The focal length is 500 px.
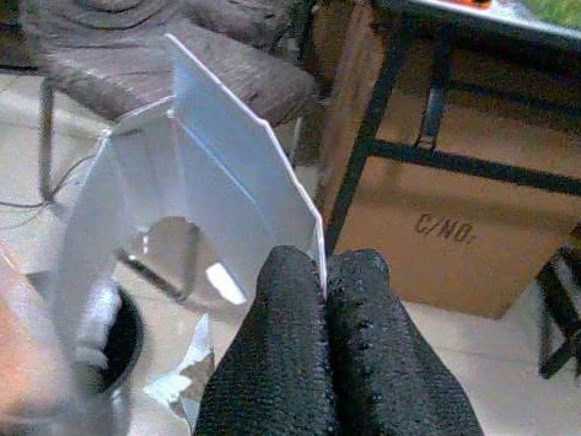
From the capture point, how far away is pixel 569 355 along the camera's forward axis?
40.54 inches

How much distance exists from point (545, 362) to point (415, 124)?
24.42 inches

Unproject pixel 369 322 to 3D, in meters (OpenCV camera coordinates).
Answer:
(0.010, 0.014, 0.066)

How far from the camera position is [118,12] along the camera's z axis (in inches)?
40.36

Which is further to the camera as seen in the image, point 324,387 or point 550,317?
point 550,317

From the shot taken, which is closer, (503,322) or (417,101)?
(417,101)

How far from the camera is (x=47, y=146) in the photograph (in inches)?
42.47

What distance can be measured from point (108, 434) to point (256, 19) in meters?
0.981

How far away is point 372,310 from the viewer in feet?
0.227

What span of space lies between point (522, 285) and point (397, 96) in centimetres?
55.4

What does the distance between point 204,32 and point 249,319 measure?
1.127 meters

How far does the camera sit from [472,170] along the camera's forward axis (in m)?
0.781

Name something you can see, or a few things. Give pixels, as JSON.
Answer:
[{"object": "white carton", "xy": [193, 186]}]

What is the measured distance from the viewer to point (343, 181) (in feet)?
2.662

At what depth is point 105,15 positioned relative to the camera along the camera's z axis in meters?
1.001

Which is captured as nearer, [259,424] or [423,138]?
[259,424]

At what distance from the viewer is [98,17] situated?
992 mm

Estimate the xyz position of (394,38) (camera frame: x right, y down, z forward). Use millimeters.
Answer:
(136, -236, 665)
